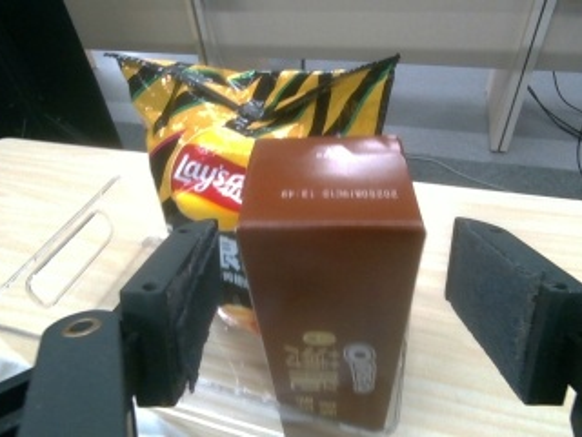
From the camera, how far is the carton @ (328, 274)?

12 cm

Estimate the camera's range to the spot at pixel (177, 119).

21 cm

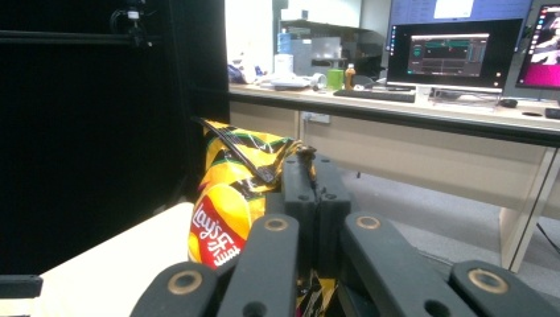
From the camera, how far is the spot at pixel (31, 218)?

109 cm

Estimate the camera's range to the spot at pixel (134, 149).

139 cm

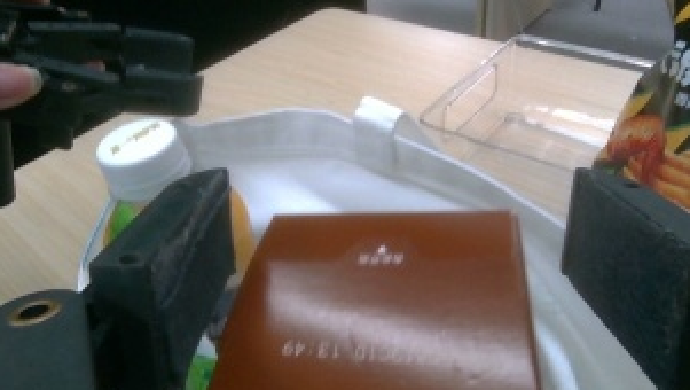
From the camera, how far is the spot at pixel (677, 1)?

27 cm

Estimate the camera's range to the spot at pixel (246, 69).

58 cm

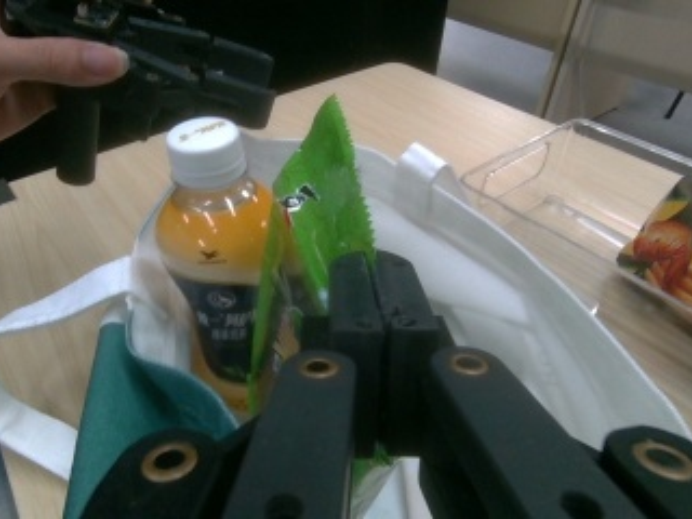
From the camera, how far is the white cap @ (202, 148)?

18 cm

Estimate the camera's range to the spot at pixel (191, 48).

29 cm

